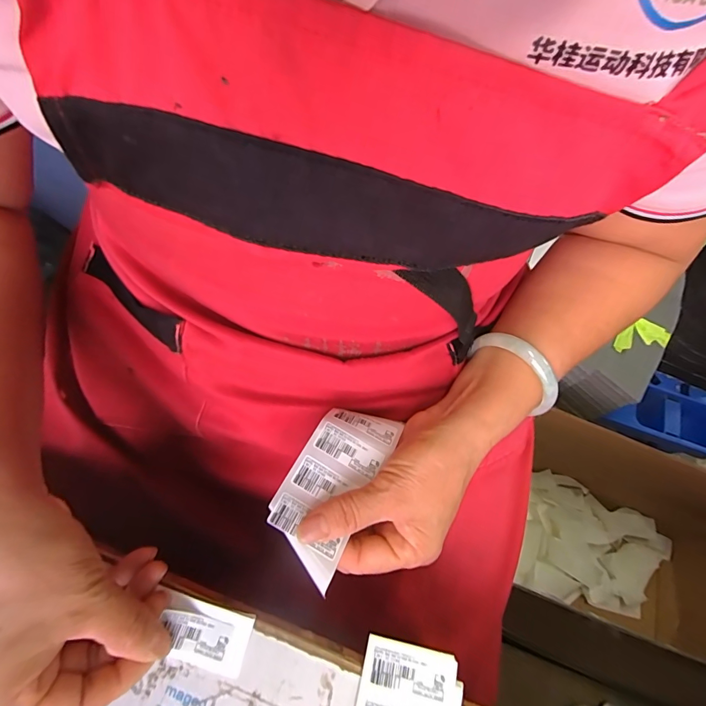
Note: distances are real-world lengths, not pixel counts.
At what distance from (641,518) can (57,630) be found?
3.637 ft

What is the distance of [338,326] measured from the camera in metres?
0.245

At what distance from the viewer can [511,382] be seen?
25.3 cm

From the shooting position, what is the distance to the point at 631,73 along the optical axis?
136 millimetres

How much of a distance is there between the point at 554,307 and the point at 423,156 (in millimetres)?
169

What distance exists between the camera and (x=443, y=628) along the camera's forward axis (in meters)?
0.300

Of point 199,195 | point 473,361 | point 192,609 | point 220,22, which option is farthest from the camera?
point 473,361

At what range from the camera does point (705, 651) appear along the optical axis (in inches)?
29.57

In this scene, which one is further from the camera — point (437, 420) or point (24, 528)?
point (437, 420)

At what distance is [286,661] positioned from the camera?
0.231m

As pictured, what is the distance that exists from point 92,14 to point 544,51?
5.92 inches

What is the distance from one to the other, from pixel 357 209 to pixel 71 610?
23.7 cm

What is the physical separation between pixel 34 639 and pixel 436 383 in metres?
0.262

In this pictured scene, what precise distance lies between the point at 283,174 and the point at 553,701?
38.33 inches

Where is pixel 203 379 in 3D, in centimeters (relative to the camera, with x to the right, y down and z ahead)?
(-10.3, 1.8, 26.4)

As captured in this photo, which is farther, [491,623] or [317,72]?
[491,623]

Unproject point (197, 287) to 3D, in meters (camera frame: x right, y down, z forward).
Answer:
(-0.095, -0.040, 0.235)

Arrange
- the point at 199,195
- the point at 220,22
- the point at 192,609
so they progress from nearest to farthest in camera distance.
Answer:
the point at 220,22 < the point at 199,195 < the point at 192,609

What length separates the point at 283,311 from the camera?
0.229m

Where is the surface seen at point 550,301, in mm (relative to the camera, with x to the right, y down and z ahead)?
(143, -38, 278)

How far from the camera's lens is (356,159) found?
16.2 centimetres

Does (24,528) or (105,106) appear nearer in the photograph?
(105,106)

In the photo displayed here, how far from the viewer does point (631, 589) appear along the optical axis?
0.870 metres
